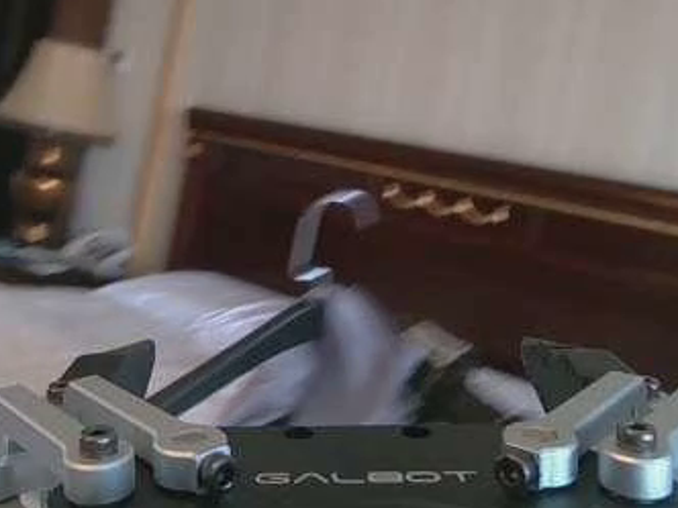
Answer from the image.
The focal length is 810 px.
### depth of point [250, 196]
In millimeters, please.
Approximately 2550 mm.

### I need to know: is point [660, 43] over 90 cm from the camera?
Yes.

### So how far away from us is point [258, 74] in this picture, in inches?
Approximately 102.6 in.

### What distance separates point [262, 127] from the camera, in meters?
Approximately 2.515 m.

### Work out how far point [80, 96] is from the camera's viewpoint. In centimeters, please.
Approximately 269.7 cm.

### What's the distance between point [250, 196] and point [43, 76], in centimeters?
Approximately 85.9 cm.

